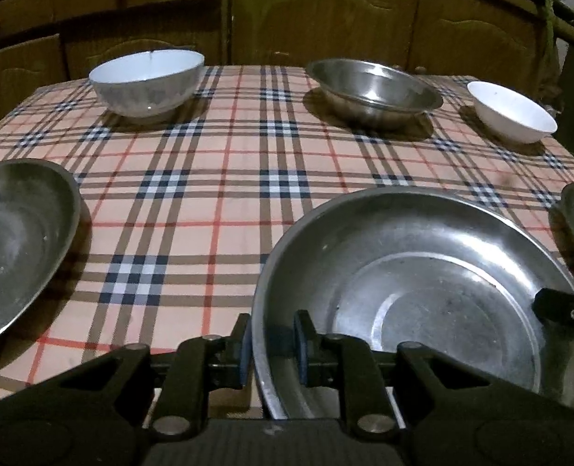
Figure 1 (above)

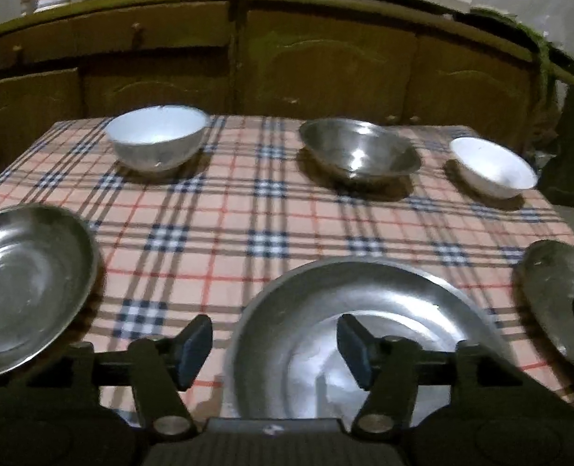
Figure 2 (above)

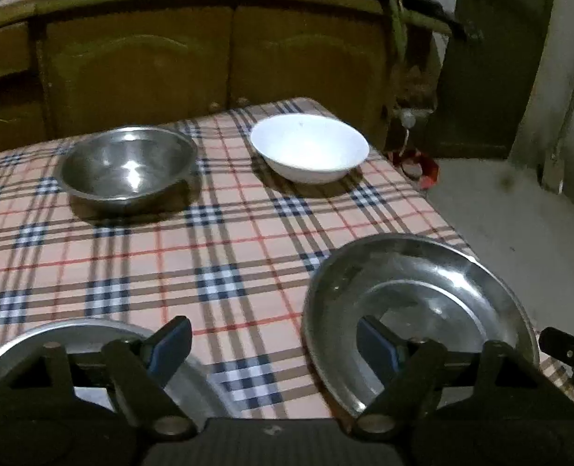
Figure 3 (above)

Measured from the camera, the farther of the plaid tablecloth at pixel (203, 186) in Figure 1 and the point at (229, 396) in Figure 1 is the plaid tablecloth at pixel (203, 186) in Figure 1.
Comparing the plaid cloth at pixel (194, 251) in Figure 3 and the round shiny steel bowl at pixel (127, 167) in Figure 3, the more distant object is the round shiny steel bowl.
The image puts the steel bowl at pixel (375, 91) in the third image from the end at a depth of 425 mm.
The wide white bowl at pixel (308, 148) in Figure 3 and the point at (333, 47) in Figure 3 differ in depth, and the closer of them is the wide white bowl at pixel (308, 148) in Figure 3.
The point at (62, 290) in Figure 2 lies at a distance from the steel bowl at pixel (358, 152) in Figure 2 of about 414 mm.
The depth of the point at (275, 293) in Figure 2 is 252 mm.
